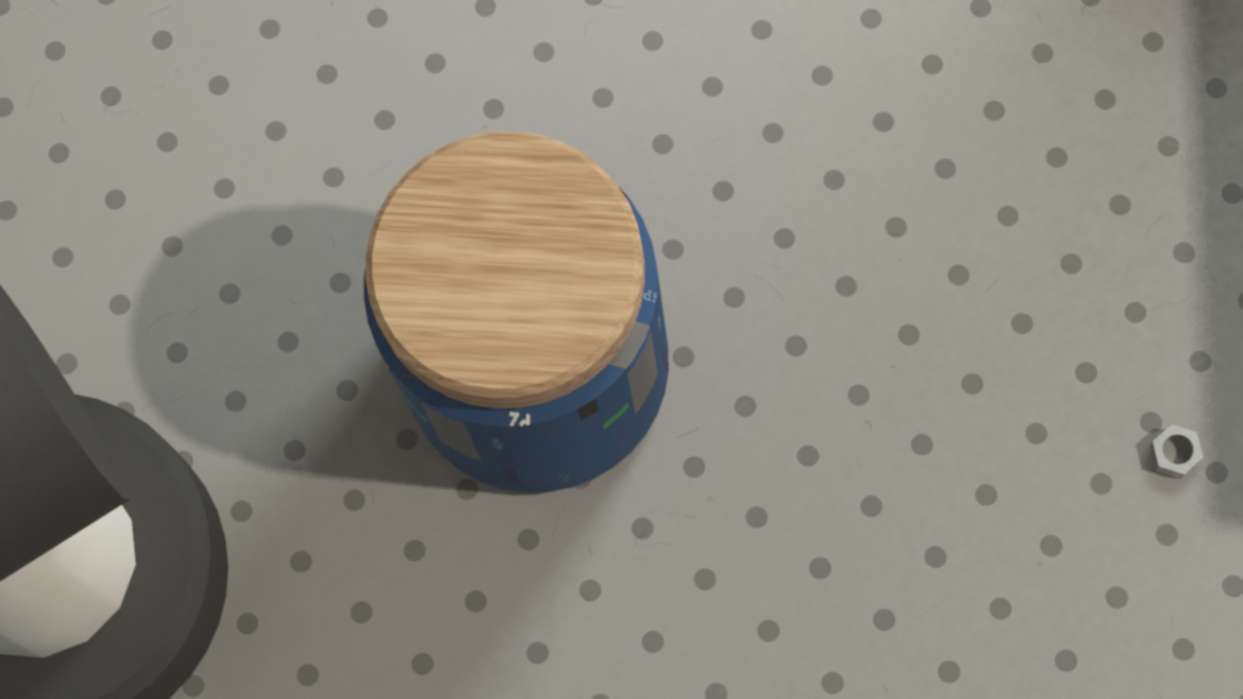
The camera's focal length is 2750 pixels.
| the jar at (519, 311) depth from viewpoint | 70 cm. |
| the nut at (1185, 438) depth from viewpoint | 79 cm. |
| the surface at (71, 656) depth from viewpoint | 76 cm. |
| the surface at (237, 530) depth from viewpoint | 80 cm. |
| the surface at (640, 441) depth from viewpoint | 79 cm. |
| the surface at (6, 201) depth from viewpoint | 83 cm. |
